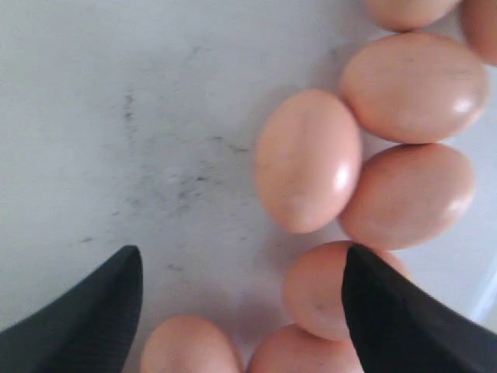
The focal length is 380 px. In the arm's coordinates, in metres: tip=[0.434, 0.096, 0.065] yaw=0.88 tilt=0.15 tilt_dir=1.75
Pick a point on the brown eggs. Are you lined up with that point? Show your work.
Brown eggs: at (308, 160)
Spot straight below the gripper: (231, 205)
Gap right in the picture ≈ 0.024 m
Gap up in the picture ≈ 0.031 m
Picture right, in the arm's axes = (cos(yaw), sin(yaw)) = (cos(0.88), sin(0.88)) = (0.637, 0.771)
Picture up, in the arm's axes = (-sin(yaw), cos(yaw)) = (-0.771, 0.637)
Move = gap right × picture right + gap up × picture up = 0.024 × (0.637, 0.771) + 0.031 × (-0.771, 0.637) = (-0.009, 0.038) m
Goal = tip + move = (0.434, 0.096) + (-0.009, 0.038) = (0.425, 0.134) m
Distance to move = √((-0.009)² + 0.038²) = 0.039 m
Lined up (within 0.02 m)? 0.039 ≥ 0.02, so no
